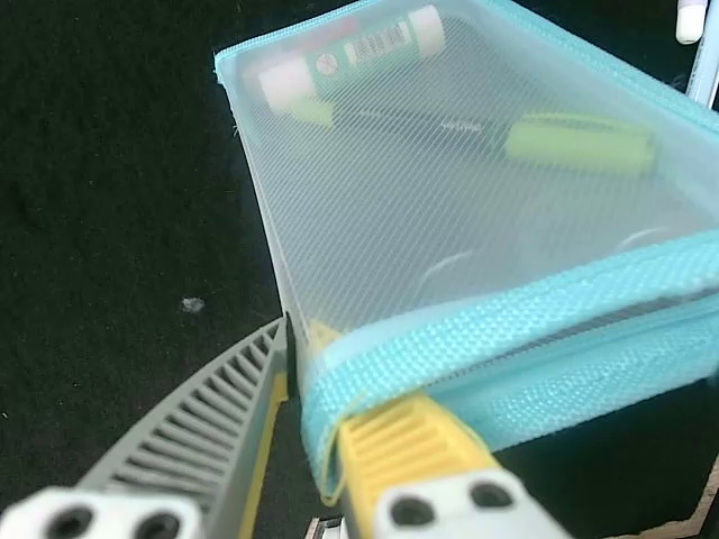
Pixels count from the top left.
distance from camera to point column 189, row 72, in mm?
Looks like 308mm.
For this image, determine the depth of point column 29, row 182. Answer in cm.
Around 32.3cm.
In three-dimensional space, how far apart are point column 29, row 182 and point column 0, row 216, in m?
I'd say 0.030m.
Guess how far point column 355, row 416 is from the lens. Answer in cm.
It's roughly 10.1cm from the lens.
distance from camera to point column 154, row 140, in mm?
The camera is 310mm from point column 154, row 140.
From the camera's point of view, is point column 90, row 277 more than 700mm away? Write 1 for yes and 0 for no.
0
